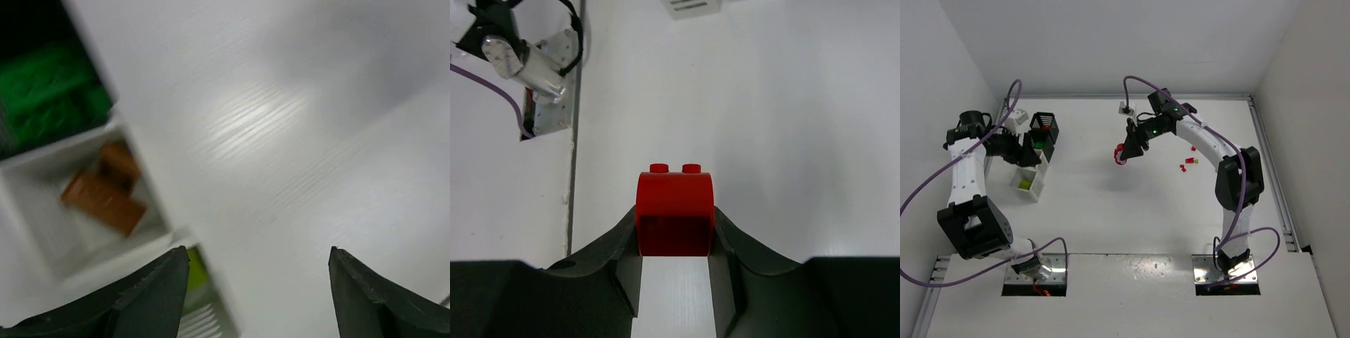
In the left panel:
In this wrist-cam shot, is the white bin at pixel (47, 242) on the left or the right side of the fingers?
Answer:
left
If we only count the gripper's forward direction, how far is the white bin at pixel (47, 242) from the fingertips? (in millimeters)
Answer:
49
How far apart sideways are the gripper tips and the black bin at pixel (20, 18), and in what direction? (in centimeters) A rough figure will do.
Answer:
left by 15
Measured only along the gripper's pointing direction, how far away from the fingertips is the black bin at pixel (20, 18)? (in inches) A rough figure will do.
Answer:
6
